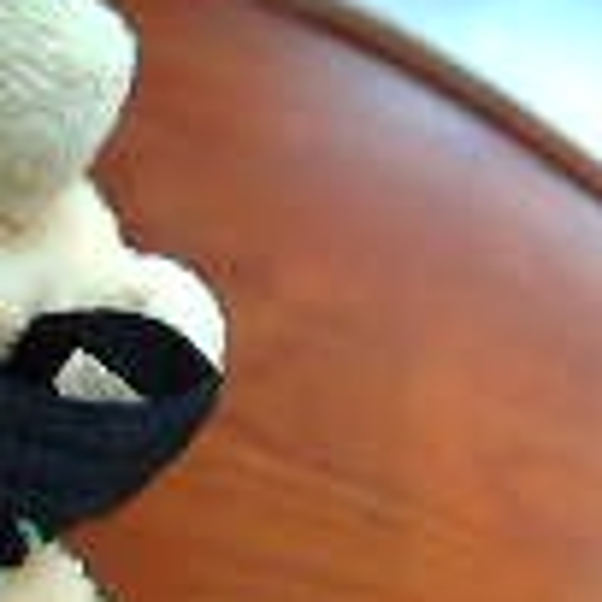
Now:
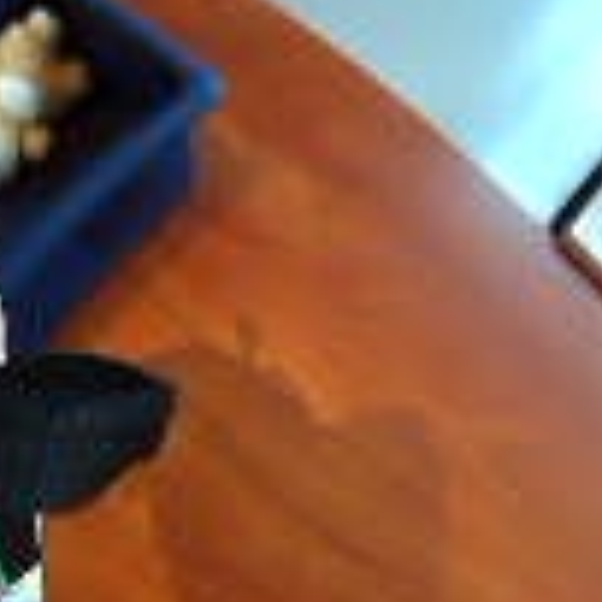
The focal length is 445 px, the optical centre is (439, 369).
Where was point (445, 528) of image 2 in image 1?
[163, 554]
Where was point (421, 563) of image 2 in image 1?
out of view
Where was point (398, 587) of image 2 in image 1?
out of view
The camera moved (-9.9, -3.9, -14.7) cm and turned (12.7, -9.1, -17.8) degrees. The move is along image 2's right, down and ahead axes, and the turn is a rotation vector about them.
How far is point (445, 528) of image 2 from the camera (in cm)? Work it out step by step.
In image 1: (163, 554)
Lens distortion: too large to triangulate
Estimated depth ≈ 28.1 cm
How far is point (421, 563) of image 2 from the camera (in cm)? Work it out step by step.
In image 1: out of view, so can't triangulate
Estimated depth ≈ 27.2 cm
